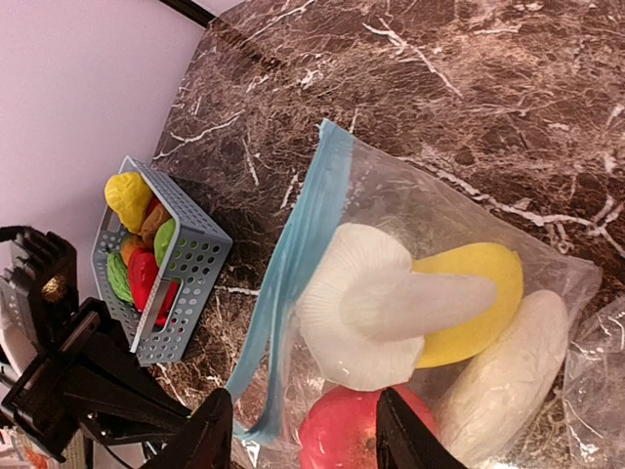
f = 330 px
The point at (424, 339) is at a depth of 15.0 centimeters.
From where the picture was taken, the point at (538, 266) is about 18.5 centimeters away.
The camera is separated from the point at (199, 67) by 59.0 centimeters.
